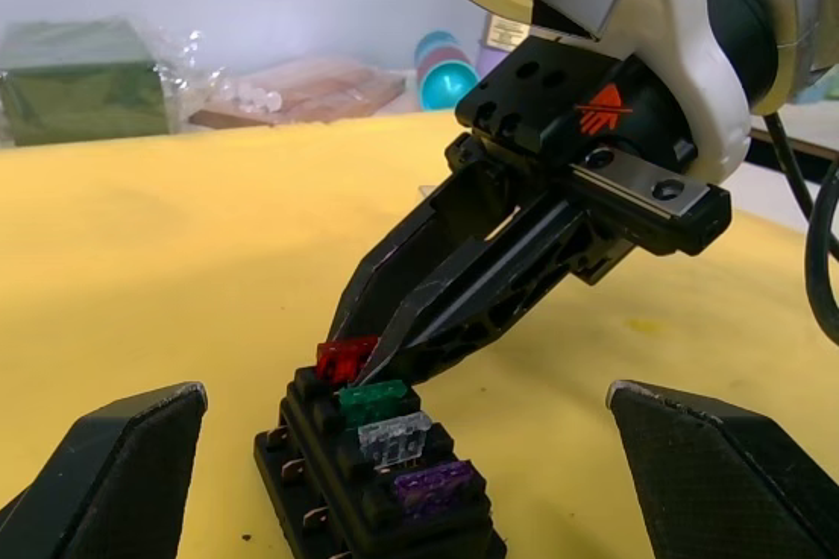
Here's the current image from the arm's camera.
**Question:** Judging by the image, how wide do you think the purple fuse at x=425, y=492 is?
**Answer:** about 1.0 cm

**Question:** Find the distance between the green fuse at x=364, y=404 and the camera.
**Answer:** about 15.4 cm

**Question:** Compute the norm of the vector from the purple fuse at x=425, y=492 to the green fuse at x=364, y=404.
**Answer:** about 2.9 cm

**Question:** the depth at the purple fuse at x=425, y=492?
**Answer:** about 13.6 cm

